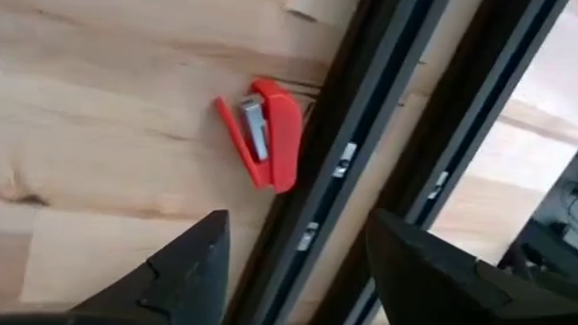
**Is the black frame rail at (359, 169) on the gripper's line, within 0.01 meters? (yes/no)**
no

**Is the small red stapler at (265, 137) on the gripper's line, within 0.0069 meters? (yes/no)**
no

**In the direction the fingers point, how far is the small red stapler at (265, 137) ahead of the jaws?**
about 0.036 meters

